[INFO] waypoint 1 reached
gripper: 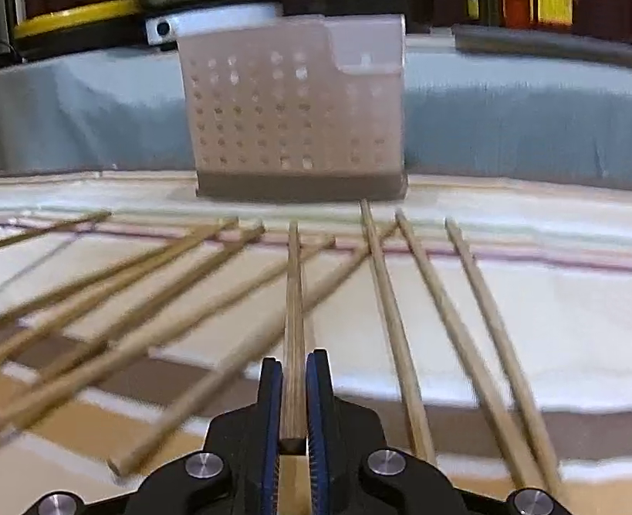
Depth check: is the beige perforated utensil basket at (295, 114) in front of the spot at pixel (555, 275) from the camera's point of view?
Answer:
no
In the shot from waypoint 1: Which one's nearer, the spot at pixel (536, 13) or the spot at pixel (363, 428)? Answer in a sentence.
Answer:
When the spot at pixel (536, 13) and the spot at pixel (363, 428) are compared by distance to the camera, the closer is the spot at pixel (363, 428).
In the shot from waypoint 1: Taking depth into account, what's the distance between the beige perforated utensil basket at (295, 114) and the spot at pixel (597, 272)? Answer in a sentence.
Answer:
The beige perforated utensil basket at (295, 114) and the spot at pixel (597, 272) are 24.8 cm apart.
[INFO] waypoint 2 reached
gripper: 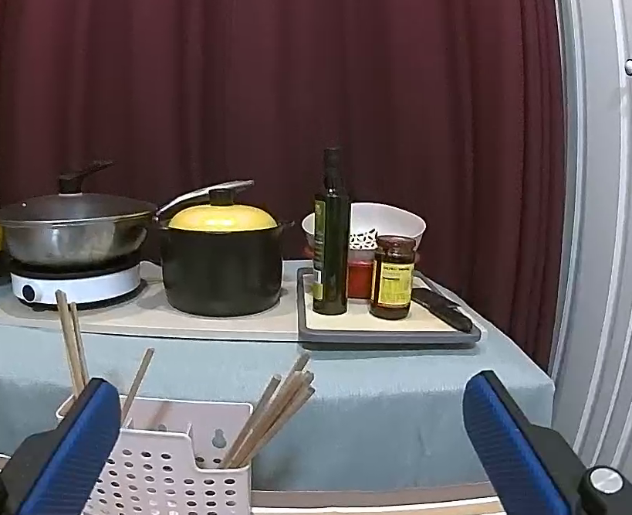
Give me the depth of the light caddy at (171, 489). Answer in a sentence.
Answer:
The z-distance from the camera to the light caddy at (171, 489) is 39.5 cm.
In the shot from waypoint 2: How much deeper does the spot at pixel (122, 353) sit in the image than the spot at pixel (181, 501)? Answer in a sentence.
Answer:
Subtracting the depth of the spot at pixel (181, 501) from that of the spot at pixel (122, 353) gives 26.8 cm.
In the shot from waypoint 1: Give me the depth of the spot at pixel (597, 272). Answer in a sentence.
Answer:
The estimated depth of the spot at pixel (597, 272) from the camera is 25.6 cm.
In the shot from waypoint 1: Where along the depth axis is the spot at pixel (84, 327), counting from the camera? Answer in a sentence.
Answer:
The distance between the lens and the spot at pixel (84, 327) is 23.2 cm.
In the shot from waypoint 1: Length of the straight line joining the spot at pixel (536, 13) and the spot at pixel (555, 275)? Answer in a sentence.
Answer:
The Euclidean distance from the spot at pixel (536, 13) to the spot at pixel (555, 275) measures 51.3 cm.
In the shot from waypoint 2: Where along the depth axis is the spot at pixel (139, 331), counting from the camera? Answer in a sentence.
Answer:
The distance from the camera to the spot at pixel (139, 331) is 71.1 cm.
